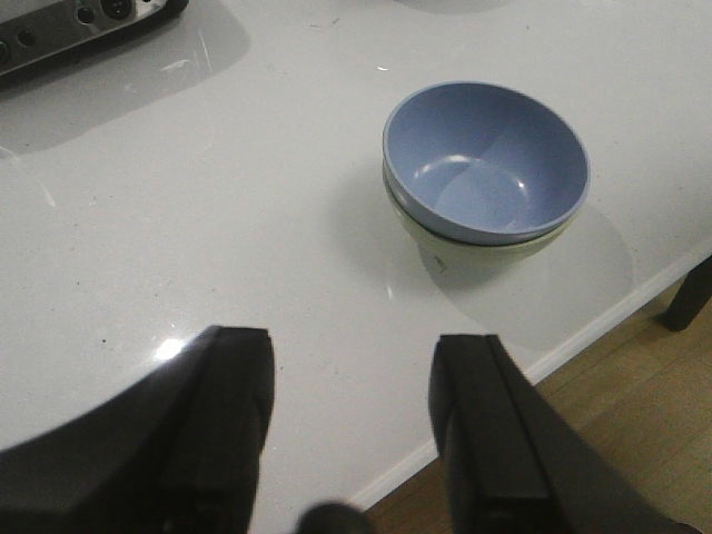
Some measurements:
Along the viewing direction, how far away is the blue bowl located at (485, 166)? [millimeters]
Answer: 413
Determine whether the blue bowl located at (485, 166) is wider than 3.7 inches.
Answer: Yep
